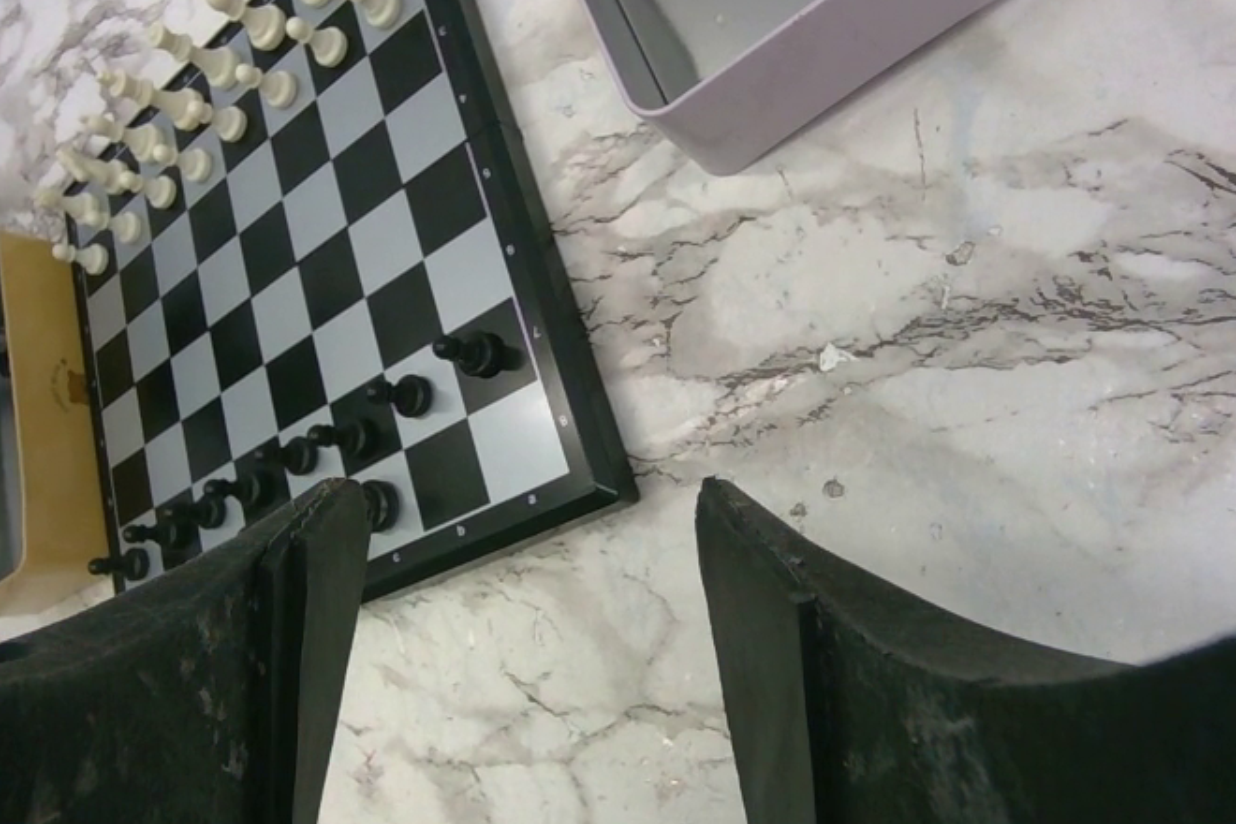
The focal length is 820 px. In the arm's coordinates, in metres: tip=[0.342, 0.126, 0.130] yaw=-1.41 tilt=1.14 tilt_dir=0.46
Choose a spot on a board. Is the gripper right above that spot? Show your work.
Board: pixel (356, 246)
Going straight down, the gripper lands at: (749, 511)
Gap right in the image ~ -0.147 m
Gap up in the image ~ 0.108 m
Image right, in the arm's axes = (cos(yaw), sin(yaw)) = (cos(-1.41), sin(-1.41)) = (0.160, -0.987)
Image up, in the arm's axes = (-sin(yaw), cos(yaw)) = (0.987, 0.160)
Move = gap right * image right + gap up * image up = -0.147 * (0.160, -0.987) + 0.108 * (0.987, 0.160) = (0.083, 0.162) m
Goal = tip + move = (0.342, 0.126) + (0.083, 0.162) = (0.425, 0.288) m
Length of the move = sqrt(0.083**2 + 0.162**2) = 0.182 m
Lined up (within 0.02 m)? 0.182 >= 0.02, so no
